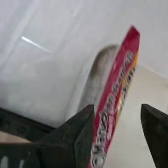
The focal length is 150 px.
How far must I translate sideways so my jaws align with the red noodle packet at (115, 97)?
Left by 0.1 centimeters.
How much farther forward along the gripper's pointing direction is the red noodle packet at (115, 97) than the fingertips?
3.0 centimeters.
